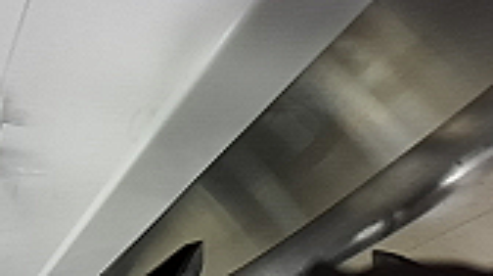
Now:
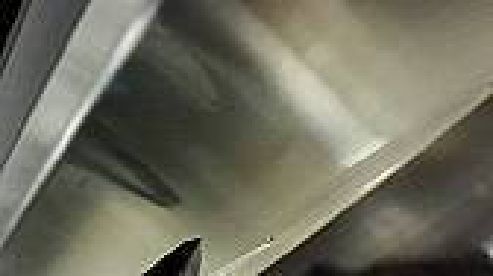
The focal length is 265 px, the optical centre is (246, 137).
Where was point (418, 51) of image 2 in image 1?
out of view
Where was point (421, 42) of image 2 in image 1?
out of view
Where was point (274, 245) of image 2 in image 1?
out of view
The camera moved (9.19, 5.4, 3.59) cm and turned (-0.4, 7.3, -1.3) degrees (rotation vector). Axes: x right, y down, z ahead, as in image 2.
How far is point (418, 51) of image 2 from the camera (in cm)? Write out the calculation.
Match in image 1: out of view, so can't triangulate
Depth by eye ≈ 9.3 cm
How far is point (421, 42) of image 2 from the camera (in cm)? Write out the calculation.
Match in image 1: out of view, so can't triangulate
Depth by eye ≈ 9.1 cm
